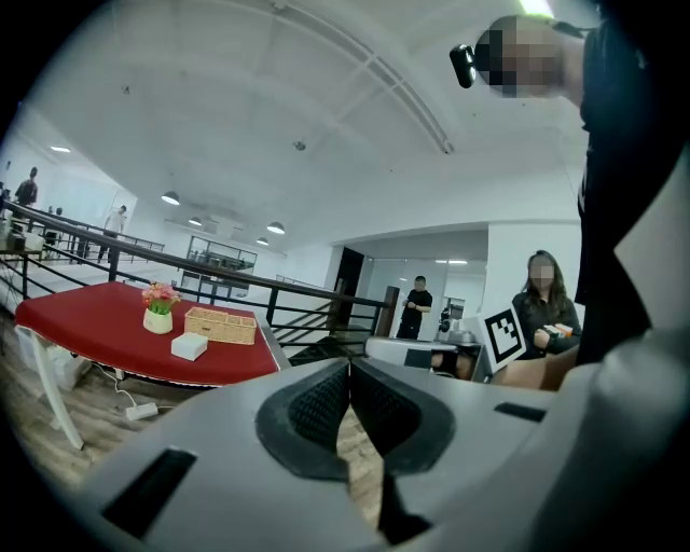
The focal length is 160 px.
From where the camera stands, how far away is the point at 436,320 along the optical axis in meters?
3.67

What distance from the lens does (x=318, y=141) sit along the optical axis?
265.9 cm

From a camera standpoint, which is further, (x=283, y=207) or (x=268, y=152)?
(x=283, y=207)

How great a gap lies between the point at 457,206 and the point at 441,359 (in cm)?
239.6

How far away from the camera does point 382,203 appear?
2.96m

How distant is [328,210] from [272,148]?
2220 mm

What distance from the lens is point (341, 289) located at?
3.69 metres

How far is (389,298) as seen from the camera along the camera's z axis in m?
2.48

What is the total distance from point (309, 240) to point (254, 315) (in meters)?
4.29

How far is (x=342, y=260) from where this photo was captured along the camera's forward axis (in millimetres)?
5164

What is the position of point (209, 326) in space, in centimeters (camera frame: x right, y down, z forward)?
(-59.1, 21.0, 55.5)

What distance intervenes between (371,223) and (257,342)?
2893mm

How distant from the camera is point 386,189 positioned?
114.80 inches

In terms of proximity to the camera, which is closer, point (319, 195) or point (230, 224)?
point (319, 195)

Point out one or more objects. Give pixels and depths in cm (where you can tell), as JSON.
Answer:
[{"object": "packet", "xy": [190, 346]}, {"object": "container", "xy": [221, 325], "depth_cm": 58.6}]

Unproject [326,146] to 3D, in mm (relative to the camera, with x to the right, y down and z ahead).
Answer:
(-441, -2666, 2750)

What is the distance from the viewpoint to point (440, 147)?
1.92 meters

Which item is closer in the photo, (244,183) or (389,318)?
(389,318)
